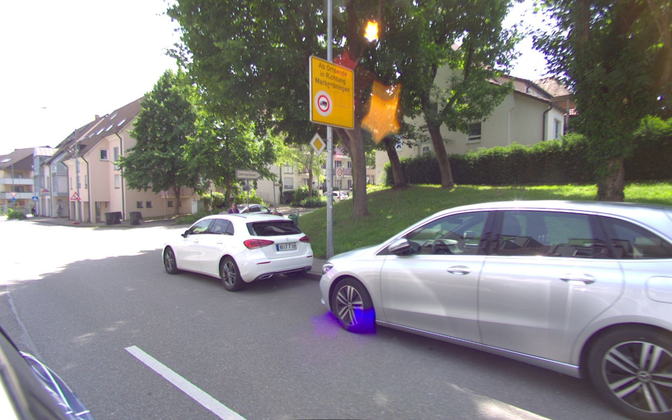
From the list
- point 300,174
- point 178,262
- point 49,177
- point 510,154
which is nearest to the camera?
point 178,262

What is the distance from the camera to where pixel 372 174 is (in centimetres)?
5640

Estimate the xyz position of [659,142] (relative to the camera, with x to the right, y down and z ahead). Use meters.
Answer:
(12.24, -2.40, 12.99)

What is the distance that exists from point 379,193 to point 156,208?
90.0 feet

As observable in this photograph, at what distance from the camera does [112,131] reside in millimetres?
37306

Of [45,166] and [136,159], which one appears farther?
[45,166]

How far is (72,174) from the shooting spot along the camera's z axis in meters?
40.6

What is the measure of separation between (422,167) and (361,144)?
939 cm

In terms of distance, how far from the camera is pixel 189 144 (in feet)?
110

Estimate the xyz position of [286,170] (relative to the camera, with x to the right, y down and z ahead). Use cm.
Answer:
(-563, -462, 4396)

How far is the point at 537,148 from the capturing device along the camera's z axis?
16352mm

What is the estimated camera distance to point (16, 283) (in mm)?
7586

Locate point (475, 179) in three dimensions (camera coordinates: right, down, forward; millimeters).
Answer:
(7766, -1547, 18733)

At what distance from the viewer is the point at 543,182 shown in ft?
52.6

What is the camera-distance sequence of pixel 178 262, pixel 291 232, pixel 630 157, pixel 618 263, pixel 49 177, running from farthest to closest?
pixel 49 177, pixel 630 157, pixel 178 262, pixel 291 232, pixel 618 263

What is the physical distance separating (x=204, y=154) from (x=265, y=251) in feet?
83.5

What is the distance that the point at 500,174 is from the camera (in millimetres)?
17744

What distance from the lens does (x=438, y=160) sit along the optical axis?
20.6 metres

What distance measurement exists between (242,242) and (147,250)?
9.32 meters

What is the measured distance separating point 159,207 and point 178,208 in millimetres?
3346

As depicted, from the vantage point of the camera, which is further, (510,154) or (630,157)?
(510,154)

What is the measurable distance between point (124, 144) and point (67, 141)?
35908mm
